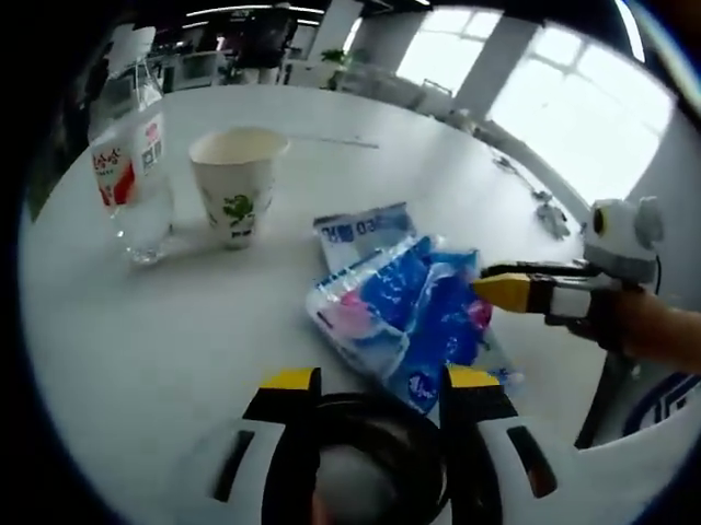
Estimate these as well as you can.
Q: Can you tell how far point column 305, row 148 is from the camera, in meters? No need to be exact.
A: 0.31 m
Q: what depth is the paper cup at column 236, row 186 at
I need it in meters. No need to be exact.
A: 0.12 m
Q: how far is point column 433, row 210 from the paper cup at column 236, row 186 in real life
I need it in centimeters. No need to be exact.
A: 26 cm
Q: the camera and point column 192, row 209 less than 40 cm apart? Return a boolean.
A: true
